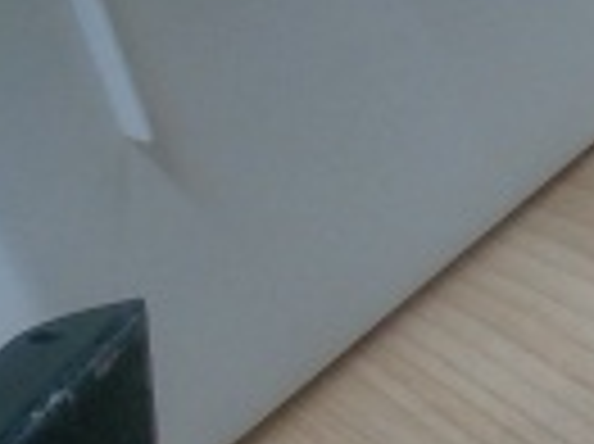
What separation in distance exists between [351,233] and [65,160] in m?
0.057

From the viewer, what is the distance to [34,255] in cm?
13.7

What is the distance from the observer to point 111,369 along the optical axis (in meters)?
0.090

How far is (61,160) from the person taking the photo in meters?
0.134

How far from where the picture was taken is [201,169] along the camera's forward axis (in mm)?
148

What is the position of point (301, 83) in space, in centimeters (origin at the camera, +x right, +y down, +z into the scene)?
(0.1, -2.1, 15.4)

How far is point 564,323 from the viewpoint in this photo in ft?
0.597

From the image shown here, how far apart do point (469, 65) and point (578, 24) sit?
3.2cm

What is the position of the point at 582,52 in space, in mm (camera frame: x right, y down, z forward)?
(59, -35, 199)

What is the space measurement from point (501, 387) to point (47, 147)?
0.291ft

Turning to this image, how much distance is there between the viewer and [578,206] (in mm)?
208

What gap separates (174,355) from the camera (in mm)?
159

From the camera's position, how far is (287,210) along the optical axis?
162mm

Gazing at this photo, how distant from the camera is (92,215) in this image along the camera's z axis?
14.0 cm

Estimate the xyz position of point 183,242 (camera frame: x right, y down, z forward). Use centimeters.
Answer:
(-1.6, 0.3, 15.1)
